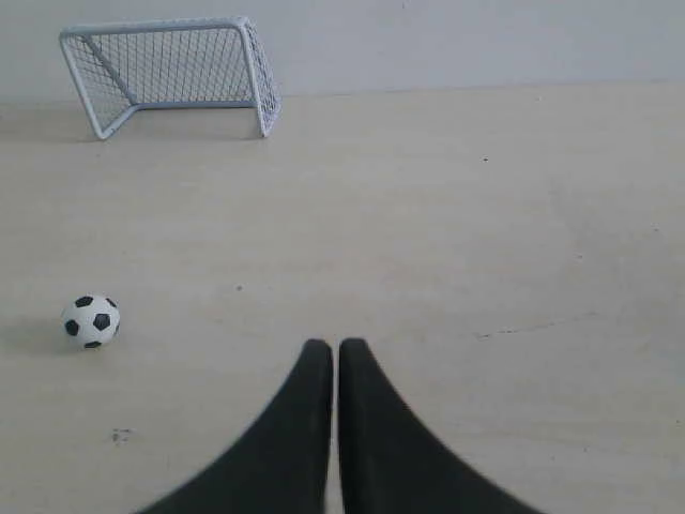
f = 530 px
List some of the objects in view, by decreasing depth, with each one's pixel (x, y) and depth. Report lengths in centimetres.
- white toy soccer goal: [118, 71]; 66.6 cm
- black and white soccer ball: [90, 321]; 33.4 cm

